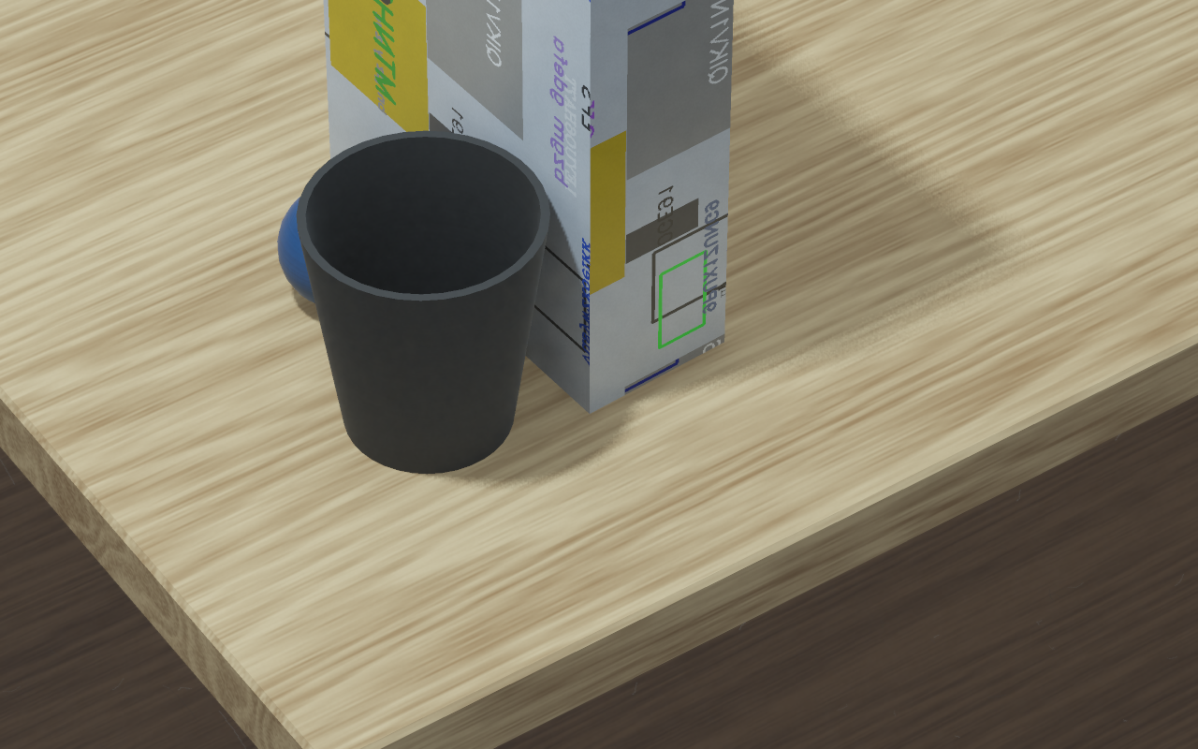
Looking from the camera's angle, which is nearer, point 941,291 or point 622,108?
point 622,108

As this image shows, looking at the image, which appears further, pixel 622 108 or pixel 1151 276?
pixel 1151 276

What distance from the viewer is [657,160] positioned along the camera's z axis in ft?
5.478

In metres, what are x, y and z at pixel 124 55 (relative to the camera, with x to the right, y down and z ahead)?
(-0.170, -0.114, 1.858)

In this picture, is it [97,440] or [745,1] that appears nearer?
[97,440]

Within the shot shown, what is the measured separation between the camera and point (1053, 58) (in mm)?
1859

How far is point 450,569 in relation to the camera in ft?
5.493

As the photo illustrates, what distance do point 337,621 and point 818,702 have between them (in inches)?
45.85

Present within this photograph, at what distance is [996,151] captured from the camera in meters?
1.822

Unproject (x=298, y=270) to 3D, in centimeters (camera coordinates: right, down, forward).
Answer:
(-10.1, -3.5, 174.0)

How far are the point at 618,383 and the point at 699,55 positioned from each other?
0.426 feet

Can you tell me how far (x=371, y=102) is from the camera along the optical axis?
1758mm

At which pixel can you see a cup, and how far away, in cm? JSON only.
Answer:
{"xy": [425, 239], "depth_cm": 171.5}

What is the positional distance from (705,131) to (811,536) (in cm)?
13.6

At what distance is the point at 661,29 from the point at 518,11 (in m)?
0.047

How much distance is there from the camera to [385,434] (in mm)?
1694

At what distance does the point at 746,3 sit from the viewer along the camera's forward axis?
1880 millimetres

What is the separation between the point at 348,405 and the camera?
5.572ft
